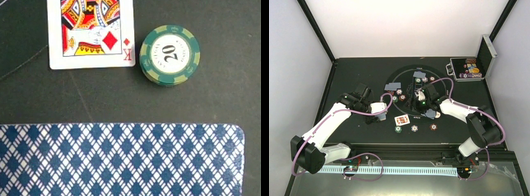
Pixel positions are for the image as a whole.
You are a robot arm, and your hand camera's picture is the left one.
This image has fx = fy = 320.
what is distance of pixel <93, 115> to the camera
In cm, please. About 23.3 cm.
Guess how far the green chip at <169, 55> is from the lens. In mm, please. About 227 mm.
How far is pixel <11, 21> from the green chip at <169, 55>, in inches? About 4.6 in.
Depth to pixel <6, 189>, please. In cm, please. About 6.1 cm.
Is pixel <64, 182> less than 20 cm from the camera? Yes.
